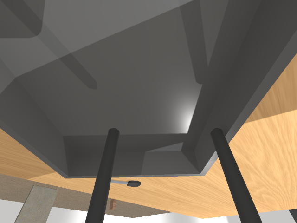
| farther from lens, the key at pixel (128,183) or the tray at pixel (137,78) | The key. |
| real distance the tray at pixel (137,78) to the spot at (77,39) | 4.0 cm. |
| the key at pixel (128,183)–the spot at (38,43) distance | 23.9 cm. |
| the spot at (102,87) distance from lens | 9.9 cm. |
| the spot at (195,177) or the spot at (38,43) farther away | The spot at (195,177). |
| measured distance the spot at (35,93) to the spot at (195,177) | 24.9 cm. |
